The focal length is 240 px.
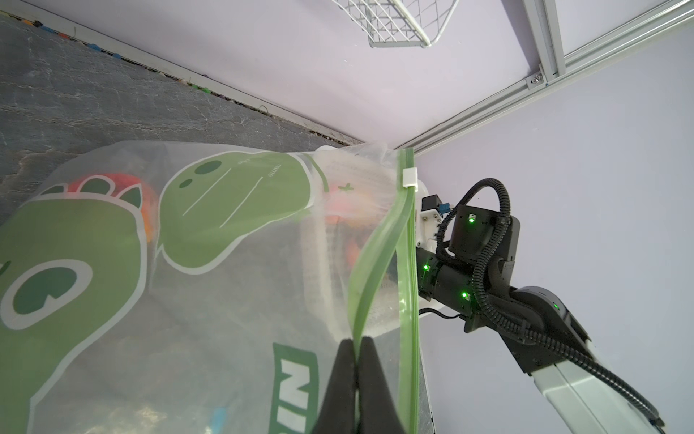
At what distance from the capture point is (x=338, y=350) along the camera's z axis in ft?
0.284

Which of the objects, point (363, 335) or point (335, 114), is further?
point (335, 114)

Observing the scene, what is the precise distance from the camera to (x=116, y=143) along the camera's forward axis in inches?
10.80

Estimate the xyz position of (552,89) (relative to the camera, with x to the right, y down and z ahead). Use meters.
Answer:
(0.406, -0.234, 0.487)

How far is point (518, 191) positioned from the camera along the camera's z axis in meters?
0.531

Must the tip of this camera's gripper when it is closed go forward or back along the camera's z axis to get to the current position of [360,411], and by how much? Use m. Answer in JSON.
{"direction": "back", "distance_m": 0.029}

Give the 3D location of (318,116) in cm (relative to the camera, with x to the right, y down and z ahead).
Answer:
(-6.7, -19.7, 52.6)

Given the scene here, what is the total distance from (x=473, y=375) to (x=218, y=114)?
716mm

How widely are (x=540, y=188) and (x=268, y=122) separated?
55.7 centimetres

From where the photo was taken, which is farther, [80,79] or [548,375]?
[80,79]

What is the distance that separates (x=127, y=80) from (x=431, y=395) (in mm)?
829

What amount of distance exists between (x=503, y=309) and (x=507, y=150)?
0.444 metres

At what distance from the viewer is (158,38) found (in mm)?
329

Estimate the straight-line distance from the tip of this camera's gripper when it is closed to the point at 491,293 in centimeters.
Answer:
19.6

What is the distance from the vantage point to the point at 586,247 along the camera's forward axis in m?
0.456

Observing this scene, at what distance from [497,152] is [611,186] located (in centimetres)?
20.0

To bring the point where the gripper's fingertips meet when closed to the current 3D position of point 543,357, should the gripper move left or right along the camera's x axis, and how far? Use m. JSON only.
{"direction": "right", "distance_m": 0.170}

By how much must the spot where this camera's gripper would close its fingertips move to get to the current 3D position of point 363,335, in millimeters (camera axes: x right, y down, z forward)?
(6, -4, 5)

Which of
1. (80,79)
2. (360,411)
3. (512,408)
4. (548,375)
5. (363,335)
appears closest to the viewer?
(360,411)

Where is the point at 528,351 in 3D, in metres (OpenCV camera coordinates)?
(0.161, 0.116, 0.219)

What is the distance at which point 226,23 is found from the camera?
32.5 centimetres

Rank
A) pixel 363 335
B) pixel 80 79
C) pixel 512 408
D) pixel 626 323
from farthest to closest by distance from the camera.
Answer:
pixel 512 408, pixel 626 323, pixel 80 79, pixel 363 335

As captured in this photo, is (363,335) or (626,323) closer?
(363,335)

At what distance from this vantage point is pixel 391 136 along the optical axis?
0.651m

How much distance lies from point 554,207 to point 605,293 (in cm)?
16.2

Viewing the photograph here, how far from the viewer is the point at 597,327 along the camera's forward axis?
44.1cm

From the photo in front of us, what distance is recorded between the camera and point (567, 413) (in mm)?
203
